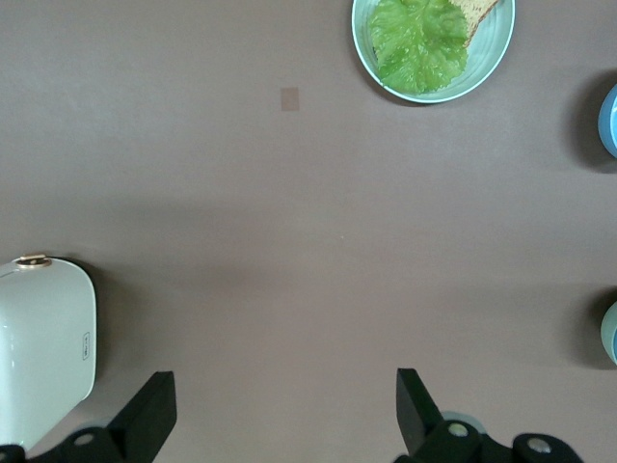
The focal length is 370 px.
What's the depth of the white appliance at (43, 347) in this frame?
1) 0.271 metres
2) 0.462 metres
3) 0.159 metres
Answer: 2
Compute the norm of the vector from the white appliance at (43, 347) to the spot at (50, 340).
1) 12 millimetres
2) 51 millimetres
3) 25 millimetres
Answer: 1
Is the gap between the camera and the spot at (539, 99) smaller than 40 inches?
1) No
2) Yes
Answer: 2
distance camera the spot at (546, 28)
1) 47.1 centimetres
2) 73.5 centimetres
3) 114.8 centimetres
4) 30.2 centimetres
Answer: 1
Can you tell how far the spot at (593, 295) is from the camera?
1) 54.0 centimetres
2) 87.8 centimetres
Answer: 1
